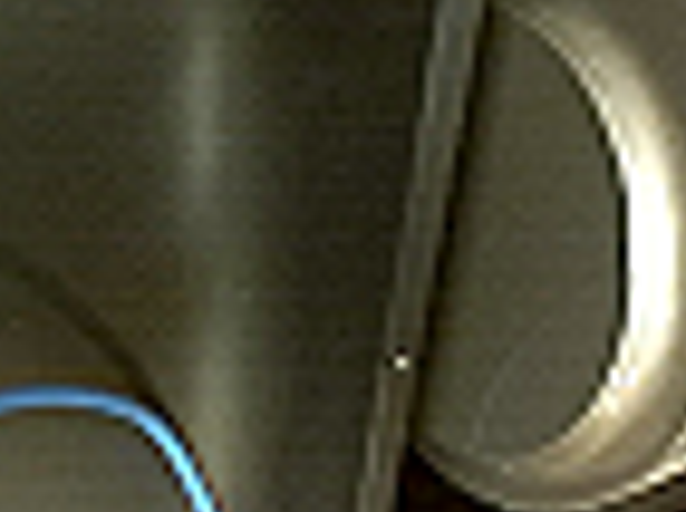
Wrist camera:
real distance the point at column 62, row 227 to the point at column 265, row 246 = 0.043 meters
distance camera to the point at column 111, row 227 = 0.176 meters
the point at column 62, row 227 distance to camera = 0.170 meters
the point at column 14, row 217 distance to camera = 0.164 meters
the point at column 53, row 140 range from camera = 0.165 meters
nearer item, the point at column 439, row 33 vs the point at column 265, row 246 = the point at column 439, row 33
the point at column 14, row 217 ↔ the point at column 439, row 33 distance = 0.086 meters
